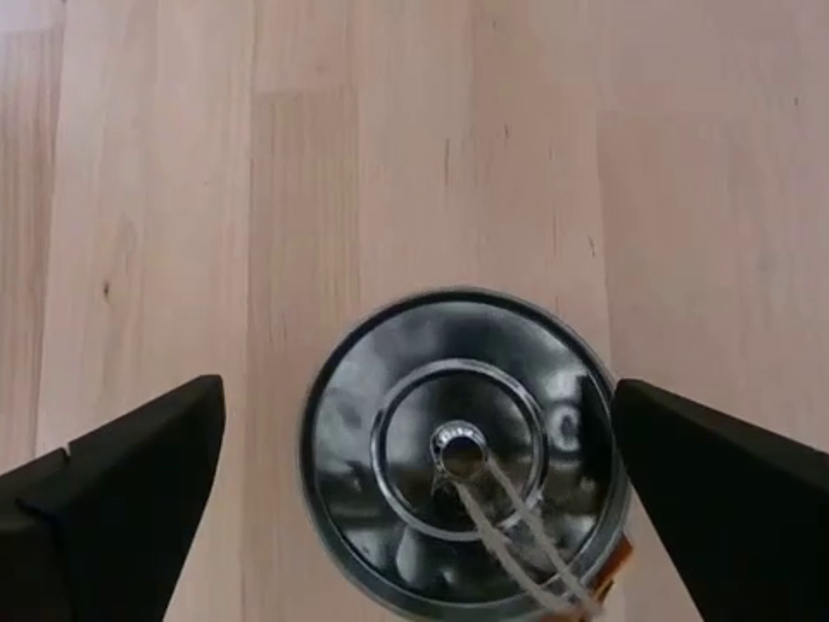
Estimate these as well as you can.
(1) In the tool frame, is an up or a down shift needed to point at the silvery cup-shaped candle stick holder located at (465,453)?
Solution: Down.
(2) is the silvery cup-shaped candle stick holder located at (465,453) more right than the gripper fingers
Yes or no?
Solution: Yes.
